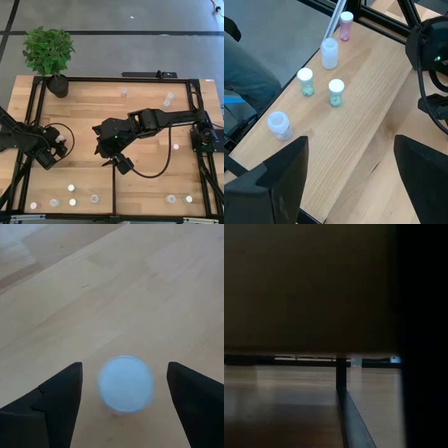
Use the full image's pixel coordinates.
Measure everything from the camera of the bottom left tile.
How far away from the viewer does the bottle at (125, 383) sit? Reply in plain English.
Measured from the camera, the bottle at (125, 383) is 9.5cm away.
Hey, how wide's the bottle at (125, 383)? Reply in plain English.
The width of the bottle at (125, 383) is 2.7cm.
